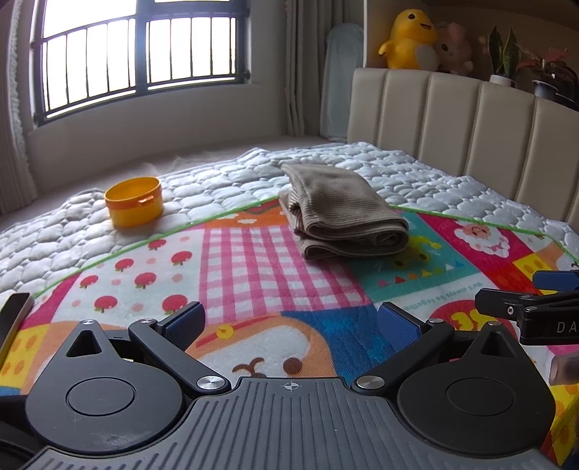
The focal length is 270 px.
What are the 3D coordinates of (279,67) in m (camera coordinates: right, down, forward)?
(-0.073, -1.118, 1.512)

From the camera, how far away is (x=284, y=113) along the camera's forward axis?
1688mm

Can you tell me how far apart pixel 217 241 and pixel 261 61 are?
5.107ft

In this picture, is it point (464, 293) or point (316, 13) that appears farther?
point (316, 13)

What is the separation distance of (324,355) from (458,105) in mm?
829

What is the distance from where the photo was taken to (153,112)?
126.1 centimetres

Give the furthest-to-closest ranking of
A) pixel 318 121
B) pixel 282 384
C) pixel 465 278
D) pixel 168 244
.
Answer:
1. pixel 318 121
2. pixel 168 244
3. pixel 465 278
4. pixel 282 384

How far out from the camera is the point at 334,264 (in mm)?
351

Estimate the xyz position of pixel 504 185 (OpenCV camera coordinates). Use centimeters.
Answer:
(62.4, -15.8, 59.7)

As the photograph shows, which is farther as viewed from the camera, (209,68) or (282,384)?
(209,68)

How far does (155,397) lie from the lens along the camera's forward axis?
5.3 cm

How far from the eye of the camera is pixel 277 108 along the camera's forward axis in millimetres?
1648

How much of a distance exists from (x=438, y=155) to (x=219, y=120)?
1.248 meters

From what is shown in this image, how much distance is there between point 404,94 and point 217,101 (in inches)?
43.37

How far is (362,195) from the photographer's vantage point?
0.395m

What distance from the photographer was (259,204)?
0.497m

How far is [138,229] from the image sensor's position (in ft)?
1.422
